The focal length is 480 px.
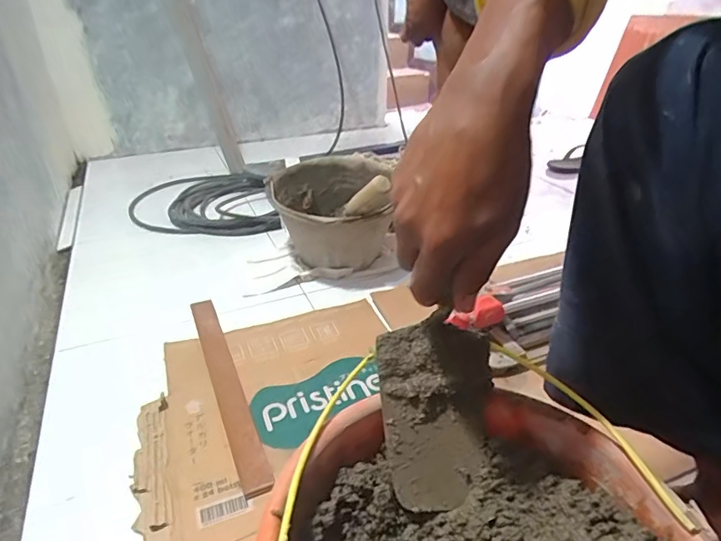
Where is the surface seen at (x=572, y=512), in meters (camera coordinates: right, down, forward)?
(0.146, 0.166, 0.332)

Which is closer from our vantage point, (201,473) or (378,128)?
(201,473)

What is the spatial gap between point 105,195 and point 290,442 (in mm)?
1078

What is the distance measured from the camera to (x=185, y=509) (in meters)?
0.511

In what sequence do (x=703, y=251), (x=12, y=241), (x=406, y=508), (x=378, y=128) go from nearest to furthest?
(x=703, y=251), (x=406, y=508), (x=12, y=241), (x=378, y=128)

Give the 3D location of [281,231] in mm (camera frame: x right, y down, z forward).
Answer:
(-183, -90, 1125)

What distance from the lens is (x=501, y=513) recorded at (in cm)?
35.3

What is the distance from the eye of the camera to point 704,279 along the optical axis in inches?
13.14

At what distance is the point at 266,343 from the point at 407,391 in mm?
423

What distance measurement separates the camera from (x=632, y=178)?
0.346 meters

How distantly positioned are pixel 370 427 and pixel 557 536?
0.148 m

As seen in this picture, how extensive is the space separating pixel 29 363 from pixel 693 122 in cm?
86.3

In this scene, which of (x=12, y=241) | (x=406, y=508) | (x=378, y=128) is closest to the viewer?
(x=406, y=508)

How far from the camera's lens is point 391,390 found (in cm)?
38.1

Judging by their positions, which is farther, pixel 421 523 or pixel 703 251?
pixel 421 523

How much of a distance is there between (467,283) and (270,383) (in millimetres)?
427

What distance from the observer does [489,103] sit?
28.7 cm

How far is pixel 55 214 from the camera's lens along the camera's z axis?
3.926ft

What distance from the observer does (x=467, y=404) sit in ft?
1.259

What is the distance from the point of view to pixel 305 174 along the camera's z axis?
98.1 centimetres

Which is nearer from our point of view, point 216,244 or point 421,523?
point 421,523

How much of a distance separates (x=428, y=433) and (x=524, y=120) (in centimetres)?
23.7

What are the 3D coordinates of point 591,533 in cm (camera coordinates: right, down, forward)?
(15.0, 17.2, 31.6)
